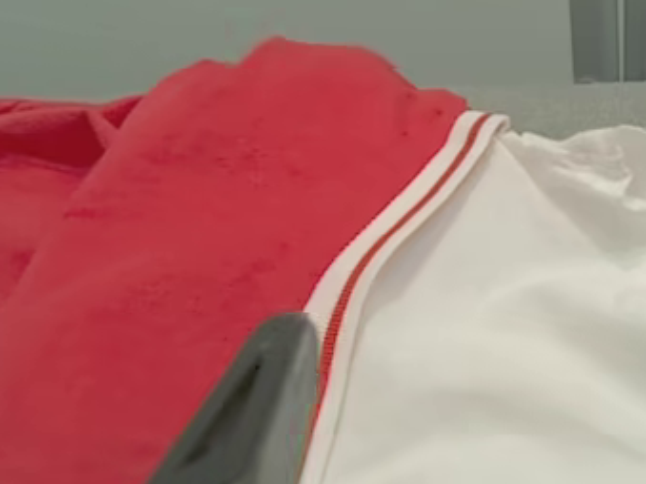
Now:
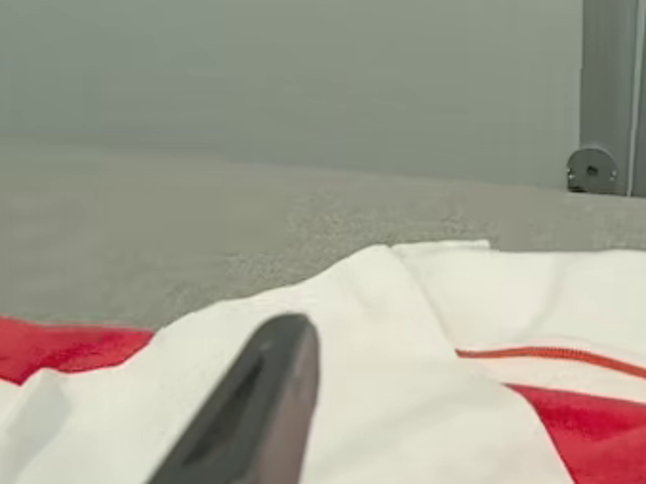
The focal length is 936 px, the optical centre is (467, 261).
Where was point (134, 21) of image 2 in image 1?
[153, 4]
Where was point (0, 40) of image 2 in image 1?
[27, 34]
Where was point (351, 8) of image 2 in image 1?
out of view
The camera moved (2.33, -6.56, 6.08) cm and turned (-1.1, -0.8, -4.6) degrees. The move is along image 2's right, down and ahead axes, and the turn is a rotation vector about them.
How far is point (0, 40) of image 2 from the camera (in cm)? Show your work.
In image 1: (27, 34)
Lens distortion: small
Corrected for the turn = (27, 34) rotated by (1.1, 0.8, 4.6) degrees = (61, -18)
Disparity in x = 61 - 0 = 61 px
Pixels from centre = 61 - 467 = -406 px
Depth = (focal length * move right - pixels from centre * move ahead) / disparity = (936 * 2.33 - (-406) * 6.08) / 61 = (2180.88 - (-2468.48)) / 61 = 4649.36 / 61 = 76.2 cm
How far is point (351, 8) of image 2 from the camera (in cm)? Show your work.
In image 1: out of view, so can't triangulate
Estimated depth: about 66.6 cm
